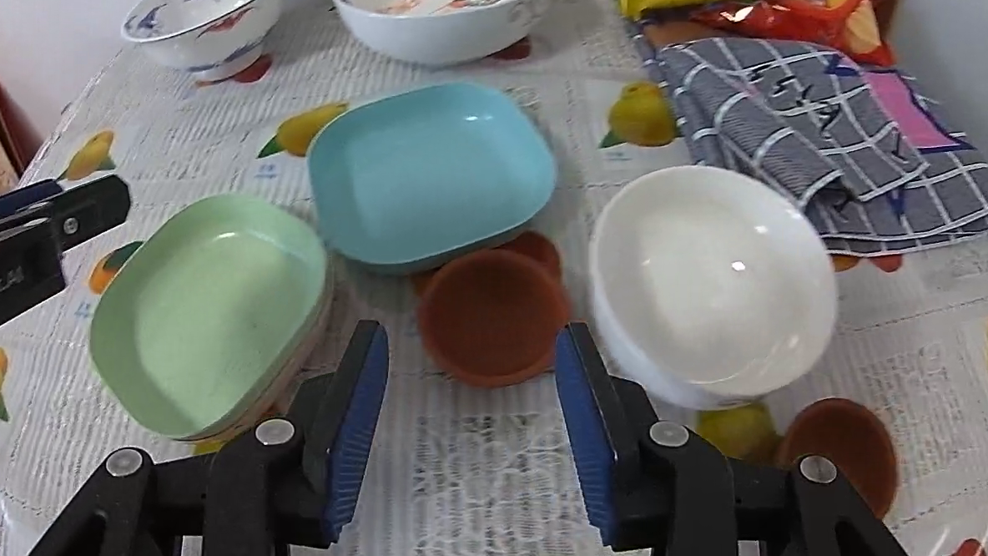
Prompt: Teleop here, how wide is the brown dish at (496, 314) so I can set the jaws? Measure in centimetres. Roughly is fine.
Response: 7 cm

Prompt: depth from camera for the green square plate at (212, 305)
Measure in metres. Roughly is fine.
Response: 0.27 m

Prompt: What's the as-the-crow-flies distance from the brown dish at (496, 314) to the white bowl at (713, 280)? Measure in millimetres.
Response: 114 mm

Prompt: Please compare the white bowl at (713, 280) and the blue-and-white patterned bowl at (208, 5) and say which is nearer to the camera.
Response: the white bowl

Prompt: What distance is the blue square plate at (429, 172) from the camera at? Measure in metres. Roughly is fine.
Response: 0.33 m

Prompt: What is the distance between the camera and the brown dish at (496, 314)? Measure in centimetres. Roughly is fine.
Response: 25 cm

